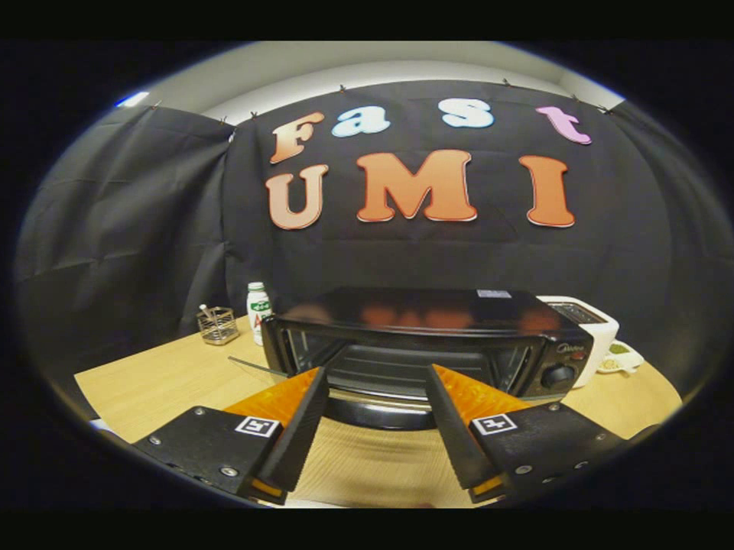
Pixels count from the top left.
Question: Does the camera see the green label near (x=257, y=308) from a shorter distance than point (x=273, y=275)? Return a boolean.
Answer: true

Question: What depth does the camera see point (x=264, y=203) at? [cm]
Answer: It's roughly 75.1 cm from the lens.

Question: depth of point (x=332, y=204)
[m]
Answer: Around 0.730 m.

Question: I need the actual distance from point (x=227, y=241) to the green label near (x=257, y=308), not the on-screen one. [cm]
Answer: Somewhere around 50.7 cm.

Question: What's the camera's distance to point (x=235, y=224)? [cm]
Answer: I'd say 71.8 cm.

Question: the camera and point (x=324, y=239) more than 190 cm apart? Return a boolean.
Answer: false

